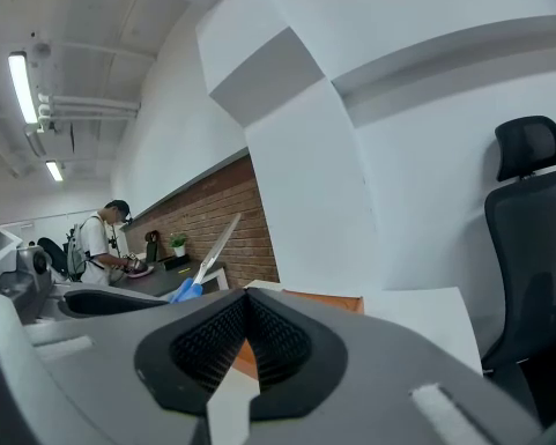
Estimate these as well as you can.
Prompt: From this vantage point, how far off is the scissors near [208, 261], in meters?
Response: Close to 0.144m.

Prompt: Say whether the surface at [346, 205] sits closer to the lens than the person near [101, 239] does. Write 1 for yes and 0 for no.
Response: 1

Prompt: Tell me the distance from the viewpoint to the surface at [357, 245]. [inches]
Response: The depth is 21.6in.

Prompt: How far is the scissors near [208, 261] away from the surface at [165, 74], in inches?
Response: I get 75.4in.

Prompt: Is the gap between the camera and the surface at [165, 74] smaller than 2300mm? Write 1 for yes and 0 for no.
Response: 1

